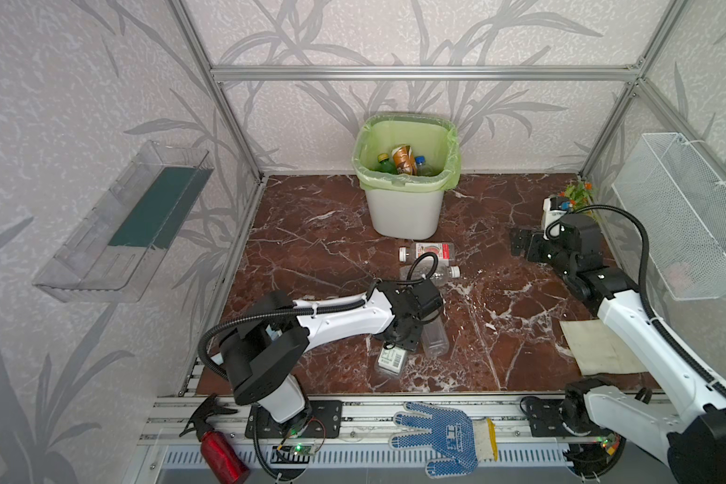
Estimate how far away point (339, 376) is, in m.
0.81
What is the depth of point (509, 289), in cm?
95.7
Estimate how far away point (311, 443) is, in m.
0.72
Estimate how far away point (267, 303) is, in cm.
46.8
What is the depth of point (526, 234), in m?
0.74
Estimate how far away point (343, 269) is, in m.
1.00
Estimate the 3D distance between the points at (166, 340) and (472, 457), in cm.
73.5
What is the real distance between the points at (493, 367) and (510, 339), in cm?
8.7
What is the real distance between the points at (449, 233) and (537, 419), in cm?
52.1
